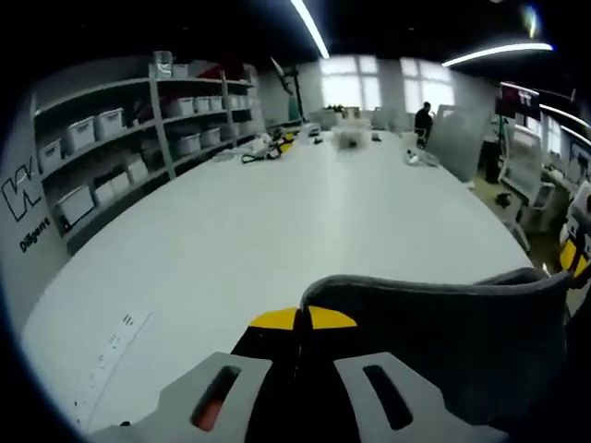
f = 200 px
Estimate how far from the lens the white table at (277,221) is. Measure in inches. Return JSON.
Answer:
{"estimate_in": 13.5}
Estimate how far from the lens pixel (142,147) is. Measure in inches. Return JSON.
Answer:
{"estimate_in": 73.8}
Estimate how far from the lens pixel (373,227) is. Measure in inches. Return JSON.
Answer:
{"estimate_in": 11.4}
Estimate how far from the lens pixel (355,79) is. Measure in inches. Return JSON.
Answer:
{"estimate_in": 162.1}
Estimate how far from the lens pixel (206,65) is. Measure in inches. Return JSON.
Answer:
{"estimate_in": 104.6}
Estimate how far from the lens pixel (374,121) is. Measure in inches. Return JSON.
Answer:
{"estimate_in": 120.9}
